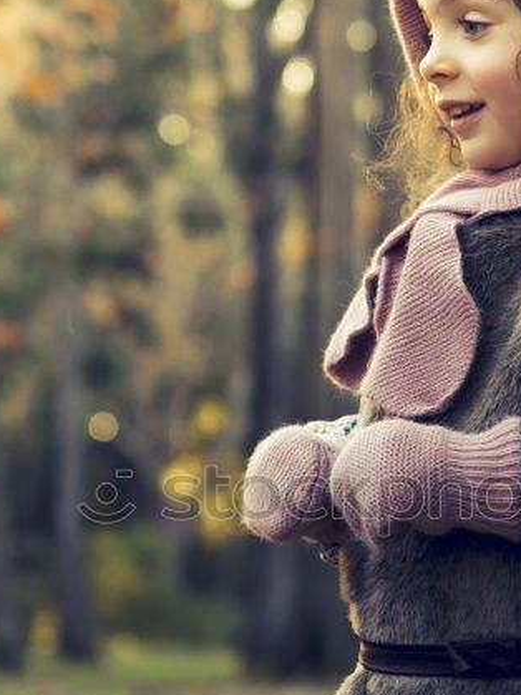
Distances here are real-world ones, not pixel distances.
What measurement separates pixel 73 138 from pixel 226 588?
2059 centimetres

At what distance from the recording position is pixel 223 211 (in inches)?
783

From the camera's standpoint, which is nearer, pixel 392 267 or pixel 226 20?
pixel 392 267

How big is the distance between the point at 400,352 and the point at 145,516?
34948 mm

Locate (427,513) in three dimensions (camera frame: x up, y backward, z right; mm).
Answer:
(-204, -2176, 205)

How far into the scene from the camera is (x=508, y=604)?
2214 mm

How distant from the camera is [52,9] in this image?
554 inches

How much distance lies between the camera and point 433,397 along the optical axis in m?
2.31

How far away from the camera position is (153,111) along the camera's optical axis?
18089 mm

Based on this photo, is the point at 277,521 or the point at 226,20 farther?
the point at 226,20

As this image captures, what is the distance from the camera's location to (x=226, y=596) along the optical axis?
36.0m

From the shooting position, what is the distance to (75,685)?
50.5 feet

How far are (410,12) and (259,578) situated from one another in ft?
47.5

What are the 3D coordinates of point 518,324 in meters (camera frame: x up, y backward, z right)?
(0.03, -2.27, 0.33)

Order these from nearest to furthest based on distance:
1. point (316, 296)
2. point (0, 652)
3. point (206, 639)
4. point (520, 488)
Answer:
point (520, 488) → point (316, 296) → point (0, 652) → point (206, 639)

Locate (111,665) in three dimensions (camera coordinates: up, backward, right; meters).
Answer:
(-3.73, -20.75, -1.74)

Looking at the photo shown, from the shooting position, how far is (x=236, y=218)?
24342 mm

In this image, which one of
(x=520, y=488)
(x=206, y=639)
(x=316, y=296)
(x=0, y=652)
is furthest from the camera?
(x=206, y=639)

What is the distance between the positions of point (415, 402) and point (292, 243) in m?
25.5

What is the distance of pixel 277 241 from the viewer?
62.4 ft

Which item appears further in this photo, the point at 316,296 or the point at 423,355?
the point at 316,296

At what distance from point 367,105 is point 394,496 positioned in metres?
13.6

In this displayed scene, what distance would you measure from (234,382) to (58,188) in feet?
62.6
